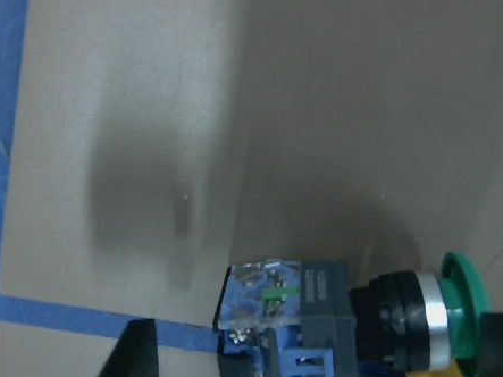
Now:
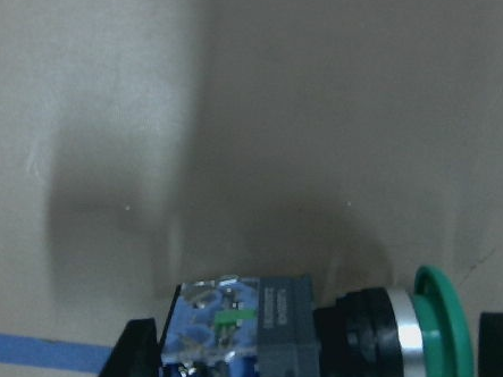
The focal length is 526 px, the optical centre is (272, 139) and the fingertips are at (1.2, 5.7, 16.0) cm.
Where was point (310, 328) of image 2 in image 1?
[346, 304]
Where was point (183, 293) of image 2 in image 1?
[233, 273]
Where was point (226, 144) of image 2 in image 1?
[271, 142]
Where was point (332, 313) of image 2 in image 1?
[365, 293]
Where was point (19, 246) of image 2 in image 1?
[93, 229]
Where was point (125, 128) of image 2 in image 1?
[185, 127]
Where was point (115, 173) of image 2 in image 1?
[174, 166]
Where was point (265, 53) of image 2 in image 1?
[306, 61]
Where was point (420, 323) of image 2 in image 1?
[445, 302]
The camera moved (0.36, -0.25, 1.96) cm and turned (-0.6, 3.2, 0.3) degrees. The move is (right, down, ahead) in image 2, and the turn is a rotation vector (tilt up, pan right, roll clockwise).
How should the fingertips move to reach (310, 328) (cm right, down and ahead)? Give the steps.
Same point in image 1: (346, 304)
Lens distortion: small
Corrected for the turn = (346, 304) rotated by (0.6, -3.2, -0.3) degrees = (317, 297)
Parallax in y = 297 - 328 = -31 px
Pixels from centre = 297 - 139 = 158 px
Depth = (focal length · move down - pixels from centre · move ahead) / parallax = (526 · (-0.25) - 158 · 1.96) / (-31) = (-131.5 - 309.68) / (-31) = -441.18 / (-31) = 14.2 cm
Right of the camera = (x - centre x) · depth / focal length = (310 - 272) · 14.2 / 526 = 1.0 cm
Down from the camera = (y - centre y) · depth / focal length = (328 - 139) · 14.2 / 526 = 5.1 cm
Offset = (right, down, depth) - fingertips = (1.0, 5.1, 14.2) - (1.2, 5.7, 16.0) = (-0.2, -0.6, -1.8) cm
Between the fingers? yes
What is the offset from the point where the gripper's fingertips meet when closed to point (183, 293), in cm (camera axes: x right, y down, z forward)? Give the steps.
Same point in image 1: (233, 273)
Lens distortion: small
Corrected for the turn = (233, 273) rotated by (0.6, -3.2, -0.3) degrees = (204, 268)
Parallax in y = 268 - 293 = -25 px
Pixels from centre = 268 - 139 = 129 px
Depth = (focal length · move down - pixels from centre · move ahead) / parallax = (526 · (-0.25) - 129 · 1.96) / (-25) = (-131.5 - 252.84) / (-25) = -384.34 / (-25) = 15.4 cm
Right of the camera = (x - centre x) · depth / focal length = (183 - 272) · 15.4 / 526 = -2.6 cm
Down from the camera = (y - centre y) · depth / focal length = (293 - 139) · 15.4 / 526 = 4.5 cm
Offset = (right, down, depth) - fingertips = (-2.6, 4.5, 15.4) - (1.2, 5.7, 16.0) = (-3.8, -1.2, -0.6) cm
Between the fingers? maybe
